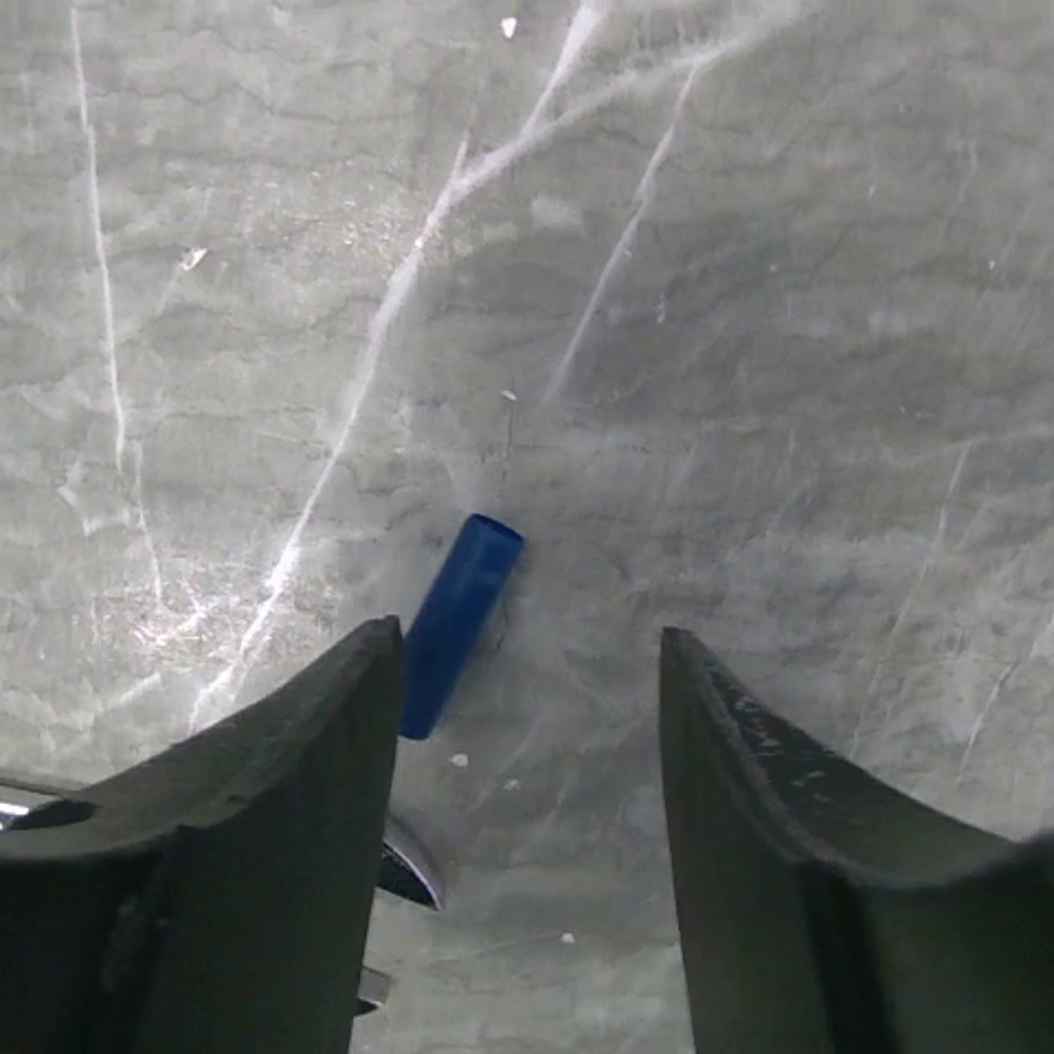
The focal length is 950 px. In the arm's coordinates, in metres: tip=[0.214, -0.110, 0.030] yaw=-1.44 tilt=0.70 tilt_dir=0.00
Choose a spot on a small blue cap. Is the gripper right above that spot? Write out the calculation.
Small blue cap: pixel (460, 593)
Going straight down, the gripper lands at: (524, 606)
Error right in the picture ≈ -0.012 m
Error up in the picture ≈ 0.005 m
Picture right, in the arm's axes = (cos(yaw), sin(yaw)) = (cos(-1.44), sin(-1.44)) = (0.130, -0.991)
Picture up, in the arm's axes = (-sin(yaw), cos(yaw)) = (0.991, 0.130)
Move = error right × picture right + error up × picture up = -0.012 × (0.130, -0.991) + 0.005 × (0.991, 0.130) = (0.003, 0.013) m
Goal = tip + move = (0.214, -0.110) + (0.003, 0.013) = (0.217, -0.097) m
Length of the move = √(0.003² + 0.013²) = 0.013 m
Lined up (within 0.02 m)? 0.013 < 0.02, so yes
